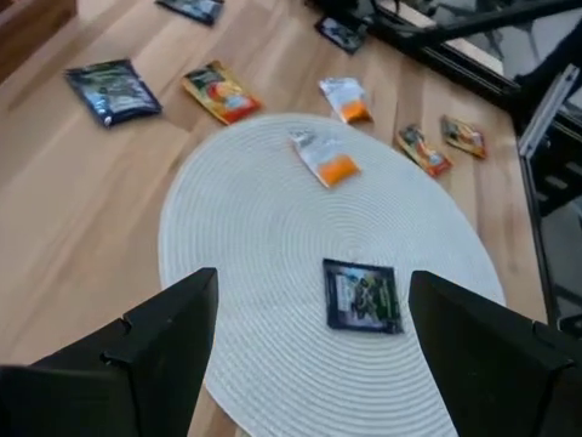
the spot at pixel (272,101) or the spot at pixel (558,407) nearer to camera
the spot at pixel (558,407)
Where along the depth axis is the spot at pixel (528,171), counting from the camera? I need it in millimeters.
Approximately 610 mm.
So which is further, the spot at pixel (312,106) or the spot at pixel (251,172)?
That would be the spot at pixel (312,106).
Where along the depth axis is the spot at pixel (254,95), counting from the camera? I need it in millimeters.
About 455 mm.
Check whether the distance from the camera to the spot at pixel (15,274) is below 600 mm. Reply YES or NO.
YES.
